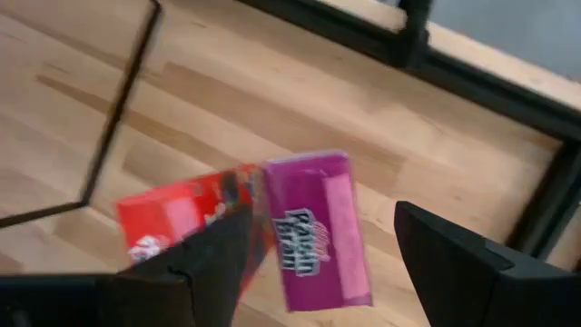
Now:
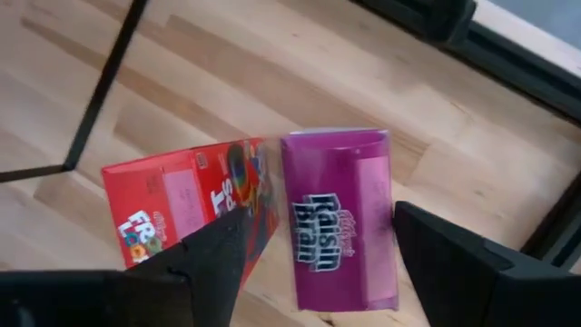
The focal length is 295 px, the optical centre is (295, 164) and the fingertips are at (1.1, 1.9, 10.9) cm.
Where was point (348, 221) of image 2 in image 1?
[321, 231]
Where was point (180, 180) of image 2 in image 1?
[180, 207]
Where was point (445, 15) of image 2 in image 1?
[404, 44]
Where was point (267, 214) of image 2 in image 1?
[262, 233]
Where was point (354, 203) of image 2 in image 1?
[326, 215]
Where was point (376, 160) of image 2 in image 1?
[340, 179]
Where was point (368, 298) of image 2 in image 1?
[345, 296]
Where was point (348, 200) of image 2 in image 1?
[320, 213]
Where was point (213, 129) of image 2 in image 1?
[211, 159]
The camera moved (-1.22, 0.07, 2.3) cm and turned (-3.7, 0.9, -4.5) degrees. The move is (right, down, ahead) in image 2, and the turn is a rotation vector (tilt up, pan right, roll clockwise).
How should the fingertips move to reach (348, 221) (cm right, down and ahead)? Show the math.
Match in image 1: (321, 231)
Lens distortion: small
With the camera's turn undone = (321, 231) rotated by (3.7, -0.9, 4.5) degrees = (312, 213)
Disparity in x = 312 − 348 = -36 px
Pixels from centre = 312 − 295 = 17 px
Depth = (focal length × move right − pixels from centre × move ahead) ÷ disparity = (295 × (-1.22) − 17 × 2.3) ÷ (-36) = (-359.9 − 39.1) ÷ (-36) = -399 ÷ (-36) = 11.1 cm
Right of the camera = (x − centre x) × depth ÷ focal length = (348 − 295) × 11.1 ÷ 295 = 2.0 cm
Down from the camera = (y − centre y) × depth ÷ focal length = (221 − 164) × 11.1 ÷ 295 = 2.1 cm
From the fingertips = (right, down, depth) − fingertips = (2.0, 2.1, 11.1) − (1.1, 1.9, 10.9) = (0.9, 0.2, 0.2) cm
Between the fingers? yes
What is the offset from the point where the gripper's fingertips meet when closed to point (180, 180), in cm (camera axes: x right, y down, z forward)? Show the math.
Match in image 1: (180, 207)
Lens distortion: small
With the camera's turn undone = (180, 207) rotated by (3.7, -0.9, 4.5) degrees = (173, 179)
Disparity in x = 173 − 180 = -7 px, too small to triangulate
Depth by eye ≈ 12.0 cm
Right of the camera = (x − centre x) × depth ÷ focal length = (180 − 295) × 12.0 ÷ 295 = -4.7 cm
Down from the camera = (y − centre y) × depth ÷ focal length = (180 − 164) × 12.0 ÷ 295 = 0.7 cm
From the fingertips = (right, down, depth) − fingertips = (-4.7, 0.7, 12.0) − (1.1, 1.9, 10.9) = (-5.8, -1.2, 1.1) cm
Between the fingers? no
